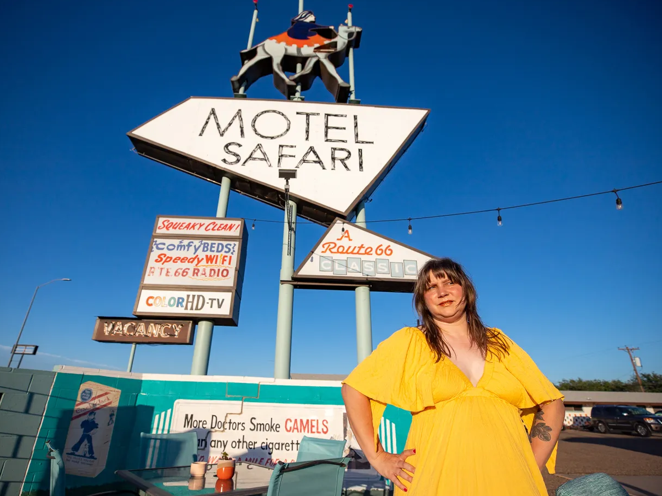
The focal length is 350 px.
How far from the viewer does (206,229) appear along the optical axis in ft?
26.5

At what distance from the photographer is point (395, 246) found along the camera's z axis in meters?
8.27

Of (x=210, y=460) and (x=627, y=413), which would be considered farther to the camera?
(x=627, y=413)

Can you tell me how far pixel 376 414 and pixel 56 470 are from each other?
3.19 m

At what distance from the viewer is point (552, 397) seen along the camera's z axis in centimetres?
165

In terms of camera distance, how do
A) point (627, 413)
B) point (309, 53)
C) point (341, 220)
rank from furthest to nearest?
point (627, 413) → point (309, 53) → point (341, 220)

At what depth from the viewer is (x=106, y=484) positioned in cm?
463

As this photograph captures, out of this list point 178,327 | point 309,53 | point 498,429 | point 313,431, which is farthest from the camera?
point 309,53

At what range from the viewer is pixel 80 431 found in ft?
15.2

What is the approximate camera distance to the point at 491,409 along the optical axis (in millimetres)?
1426

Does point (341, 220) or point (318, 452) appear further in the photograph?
point (341, 220)

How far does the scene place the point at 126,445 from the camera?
5030 millimetres

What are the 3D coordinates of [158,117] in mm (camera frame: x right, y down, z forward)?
(-4854, -3675, 9454)

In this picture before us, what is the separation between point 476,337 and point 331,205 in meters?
7.27

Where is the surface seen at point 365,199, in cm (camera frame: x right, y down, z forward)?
(92, -133, 950)

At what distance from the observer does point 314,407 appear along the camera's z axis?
556cm

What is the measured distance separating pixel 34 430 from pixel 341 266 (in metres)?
5.77

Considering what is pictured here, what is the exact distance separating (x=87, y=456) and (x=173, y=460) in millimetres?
1310

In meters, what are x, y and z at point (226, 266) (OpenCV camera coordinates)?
(-2.36, 0.40, 7.62)

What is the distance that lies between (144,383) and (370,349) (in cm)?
447

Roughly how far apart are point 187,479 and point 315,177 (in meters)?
7.16

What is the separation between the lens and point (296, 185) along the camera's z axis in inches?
351

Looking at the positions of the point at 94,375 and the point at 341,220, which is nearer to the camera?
the point at 94,375
